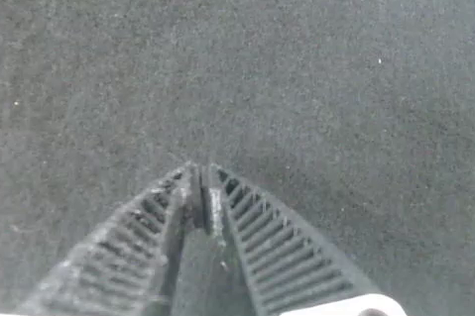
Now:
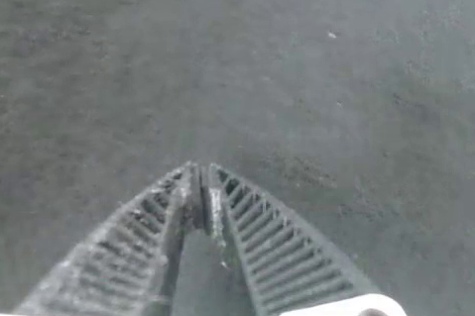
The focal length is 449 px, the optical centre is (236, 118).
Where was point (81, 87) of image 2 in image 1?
[134, 98]
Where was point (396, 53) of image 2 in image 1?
[440, 82]
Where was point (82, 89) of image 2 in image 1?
[135, 100]
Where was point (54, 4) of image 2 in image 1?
[112, 15]
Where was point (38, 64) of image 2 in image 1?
[94, 73]
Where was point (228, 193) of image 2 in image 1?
on the gripper
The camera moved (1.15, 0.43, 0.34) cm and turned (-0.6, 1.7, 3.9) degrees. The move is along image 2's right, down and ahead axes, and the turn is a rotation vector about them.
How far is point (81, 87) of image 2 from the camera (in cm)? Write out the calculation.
In image 1: (134, 98)
Lens distortion: small
With the camera's turn undone = (134, 98) rotated by (0.6, -1.7, -3.9) degrees = (119, 101)
Disparity in x = 119 − 81 = 38 px
Pixels from centre = 119 − 236 = -117 px
Depth = (focal length × move right − pixels from centre × move ahead) ÷ disparity = (449 × 1.15 − (-117) × 0.34) ÷ 38 = (516.35 − (-39.78)) ÷ 38 = 556.13 ÷ 38 = 14.6 cm
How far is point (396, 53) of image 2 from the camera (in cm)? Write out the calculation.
In image 1: (440, 82)
Lens distortion: small
With the camera's turn undone = (440, 82) rotated by (0.6, -1.7, -3.9) degrees = (421, 65)
Disparity in x = 421 − 396 = 25 px
Pixels from centre = 421 − 236 = 185 px
Depth = (focal length × move right − pixels from centre × move ahead) ÷ disparity = (449 × 1.15 − 185 × 0.34) ÷ 25 = (516.35 − 62.9) ÷ 25 = 453.45 ÷ 25 = 18.1 cm
